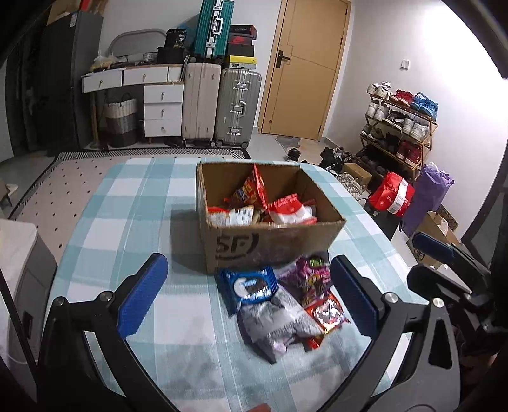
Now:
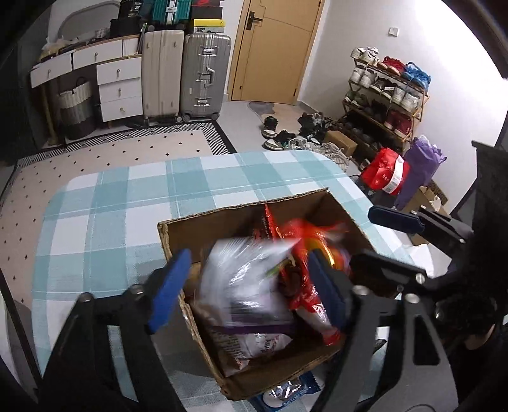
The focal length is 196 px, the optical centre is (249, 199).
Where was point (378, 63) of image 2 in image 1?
[390, 97]
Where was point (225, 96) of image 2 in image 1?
[255, 128]
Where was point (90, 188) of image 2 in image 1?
[145, 165]
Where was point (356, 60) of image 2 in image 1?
[371, 96]
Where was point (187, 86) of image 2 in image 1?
[222, 115]
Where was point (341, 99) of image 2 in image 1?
[359, 133]
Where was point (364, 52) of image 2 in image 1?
[378, 87]
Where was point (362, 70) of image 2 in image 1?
[376, 105]
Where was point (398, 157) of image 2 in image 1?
[402, 181]
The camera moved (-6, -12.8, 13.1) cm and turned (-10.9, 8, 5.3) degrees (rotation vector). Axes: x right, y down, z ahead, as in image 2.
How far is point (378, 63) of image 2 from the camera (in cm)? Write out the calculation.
Same point in image 1: (390, 97)
Lens distortion: too large to triangulate
Depth by eye ≈ 96.3 cm
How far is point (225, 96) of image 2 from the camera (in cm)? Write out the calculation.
Same point in image 1: (255, 128)
Lens distortion: too large to triangulate
Depth by eye ≈ 188.5 cm
